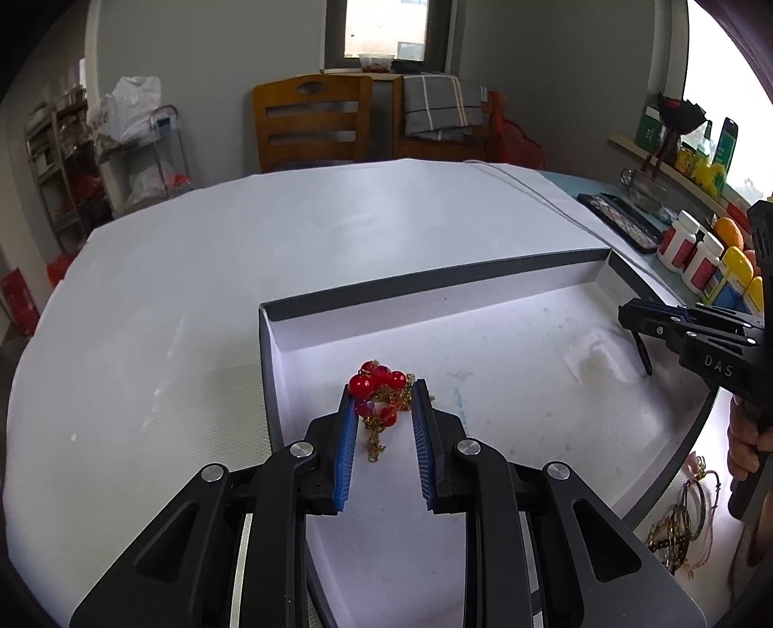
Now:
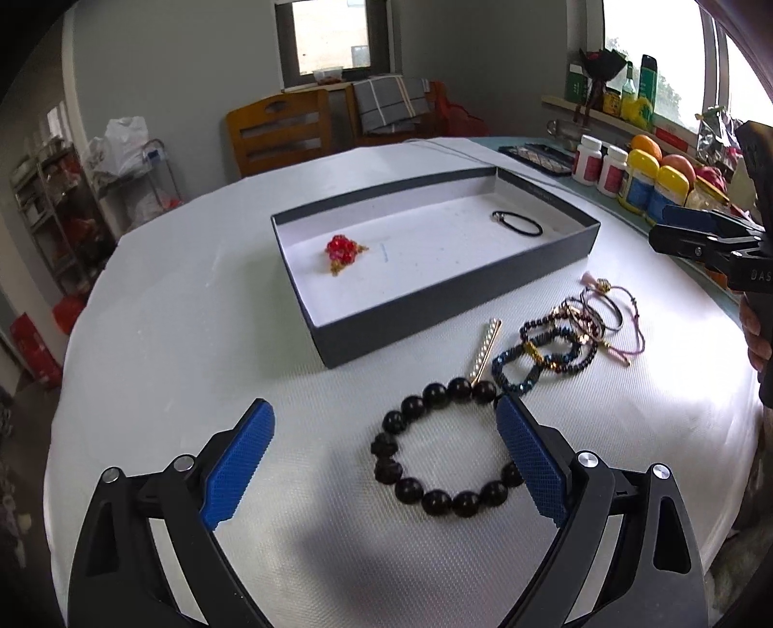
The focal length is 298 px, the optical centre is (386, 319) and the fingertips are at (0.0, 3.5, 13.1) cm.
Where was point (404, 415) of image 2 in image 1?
out of view
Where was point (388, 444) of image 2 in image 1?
out of view
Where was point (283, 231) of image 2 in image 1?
[282, 331]
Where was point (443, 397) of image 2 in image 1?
out of view
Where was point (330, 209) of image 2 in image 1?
[366, 302]
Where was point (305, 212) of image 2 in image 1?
[322, 304]
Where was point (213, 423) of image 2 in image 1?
out of view
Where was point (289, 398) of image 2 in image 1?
out of view
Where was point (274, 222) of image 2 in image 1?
[265, 317]
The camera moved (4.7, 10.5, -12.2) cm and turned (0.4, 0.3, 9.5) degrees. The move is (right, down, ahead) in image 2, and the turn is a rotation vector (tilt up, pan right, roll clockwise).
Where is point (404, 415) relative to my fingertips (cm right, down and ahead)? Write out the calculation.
Same point in image 1: out of view, so can't triangulate
Depth ≈ 15.5 cm
Right of the camera ≈ 1.0 cm
Down from the camera ≈ 5.2 cm
Offset = (right, down, depth) - fingertips = (1.0, 5.2, 15.5) - (0.0, 3.5, 13.1) = (1.0, 1.7, 2.4) cm
Between the fingers? no
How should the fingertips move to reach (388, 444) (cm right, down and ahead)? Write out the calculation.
Same point in image 1: out of view, so can't triangulate
Depth ≈ 14.2 cm
Right of the camera ≈ 0.1 cm
Down from the camera ≈ 6.4 cm
Offset = (right, down, depth) - fingertips = (0.1, 6.4, 14.2) - (0.0, 3.5, 13.1) = (0.1, 2.9, 1.1) cm
Between the fingers? no
